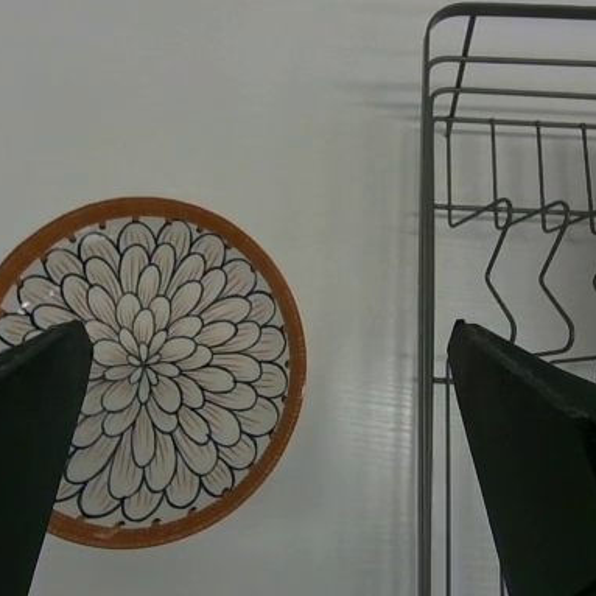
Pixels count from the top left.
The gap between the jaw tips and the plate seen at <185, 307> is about 9.9 inches.
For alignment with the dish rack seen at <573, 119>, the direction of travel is right.
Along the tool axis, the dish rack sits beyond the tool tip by 10.5 inches.
